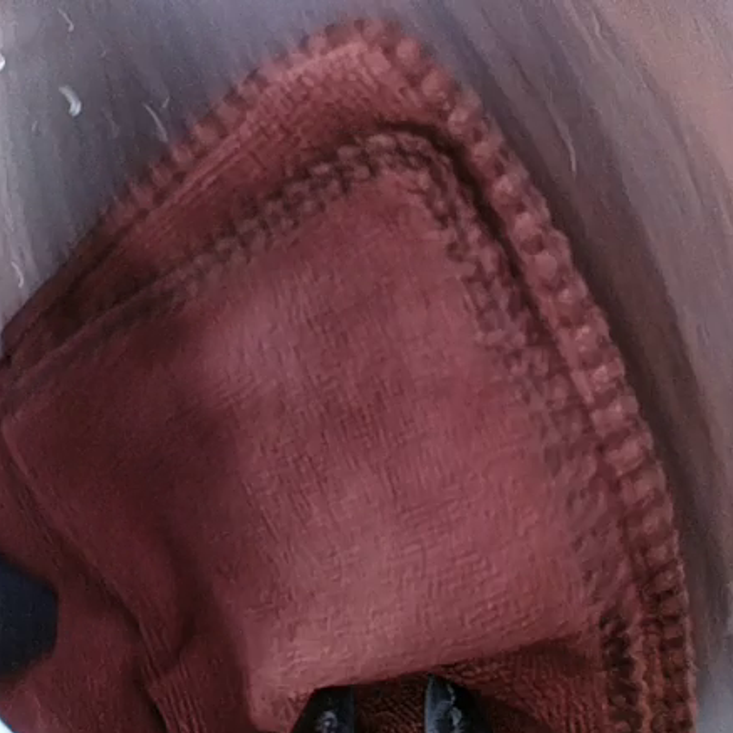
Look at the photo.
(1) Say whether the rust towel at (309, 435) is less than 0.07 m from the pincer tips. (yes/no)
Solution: Yes.
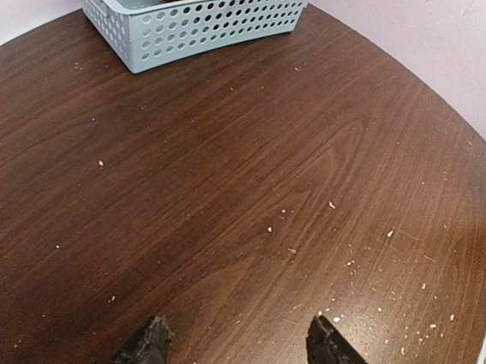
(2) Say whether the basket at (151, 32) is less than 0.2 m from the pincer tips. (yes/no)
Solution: No.
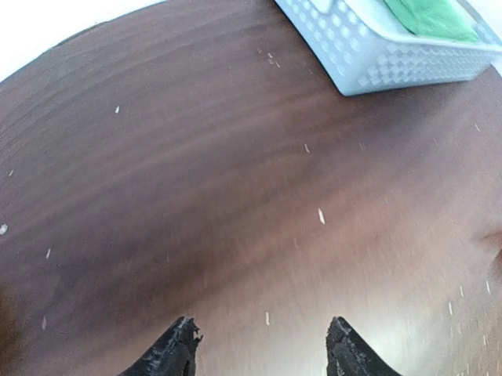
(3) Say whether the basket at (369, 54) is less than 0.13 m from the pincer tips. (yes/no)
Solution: No.
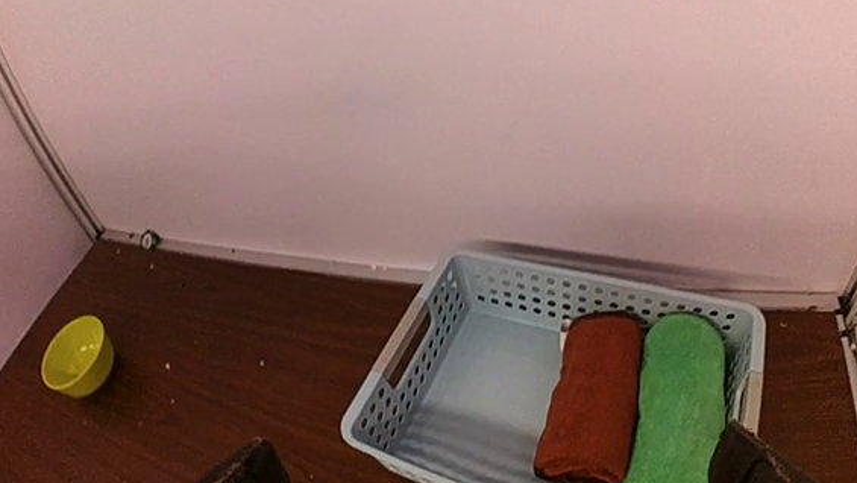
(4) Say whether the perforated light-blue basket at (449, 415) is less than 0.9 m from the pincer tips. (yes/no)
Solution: Yes.
